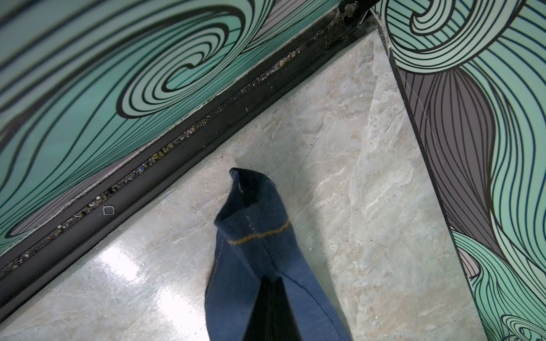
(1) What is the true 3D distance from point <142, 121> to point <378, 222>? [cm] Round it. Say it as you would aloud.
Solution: thirty-four centimetres
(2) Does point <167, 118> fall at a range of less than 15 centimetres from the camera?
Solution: no
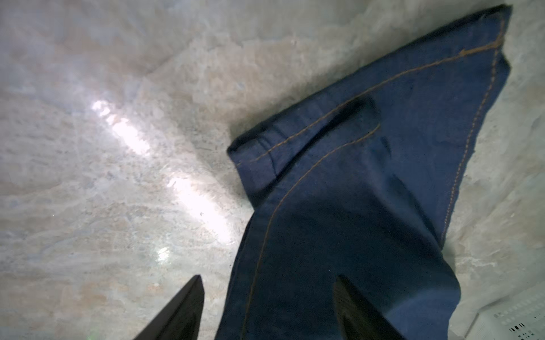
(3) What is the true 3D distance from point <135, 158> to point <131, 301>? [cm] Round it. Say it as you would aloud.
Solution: thirteen centimetres
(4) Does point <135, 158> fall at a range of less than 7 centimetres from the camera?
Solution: no
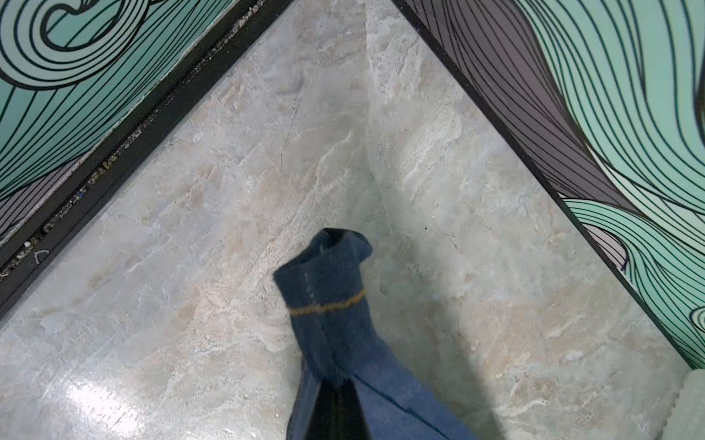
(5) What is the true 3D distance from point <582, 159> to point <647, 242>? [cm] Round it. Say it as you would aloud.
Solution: fifteen centimetres
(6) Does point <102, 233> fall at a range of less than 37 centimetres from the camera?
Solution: yes
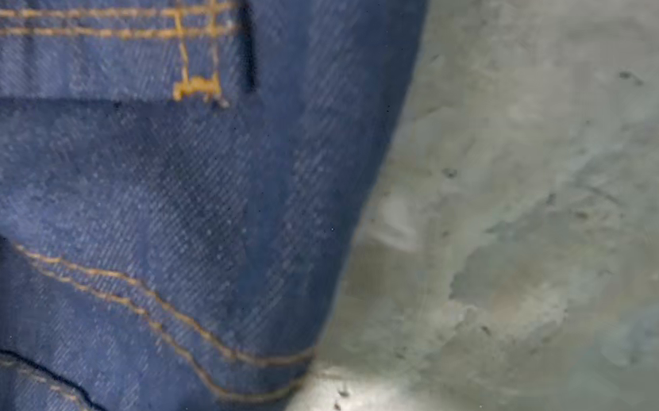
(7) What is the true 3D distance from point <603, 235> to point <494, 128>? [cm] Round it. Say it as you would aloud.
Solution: two centimetres
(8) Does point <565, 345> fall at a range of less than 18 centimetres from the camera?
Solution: yes
